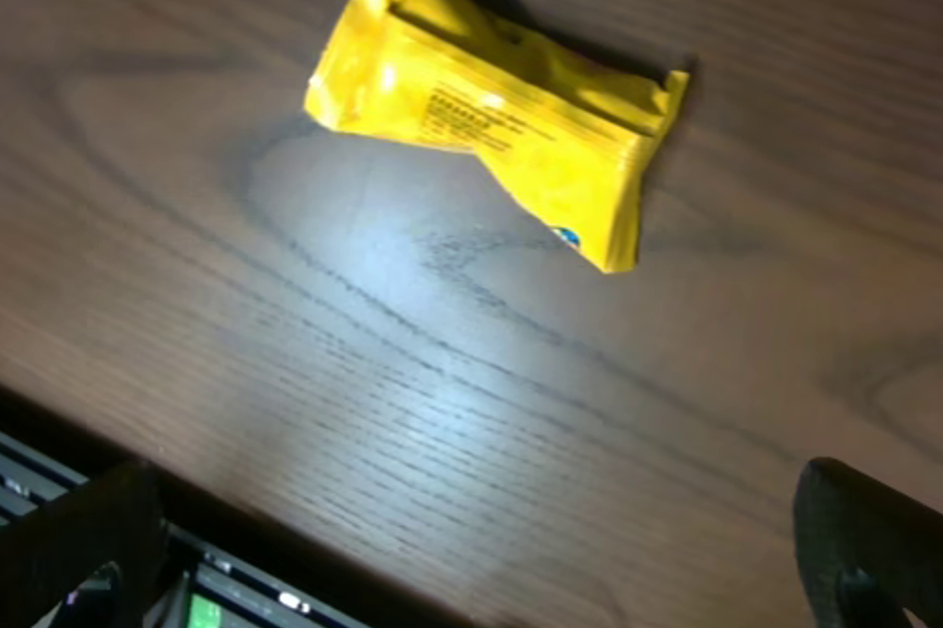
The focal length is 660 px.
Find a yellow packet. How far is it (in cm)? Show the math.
Pixel: (436, 77)
Endpoints: (339, 21), (641, 170)
Size in the image = sqrt((641 - 339)^2 + (170 - 21)^2) = 337 px
Real size ≈ 10.4 cm
Distance from the camera = focal length * real size / size in the image = 660 * 10.4 / 337 = 20.4 cm
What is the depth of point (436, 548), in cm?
27.9
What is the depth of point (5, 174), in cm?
29.4
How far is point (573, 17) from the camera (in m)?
0.206
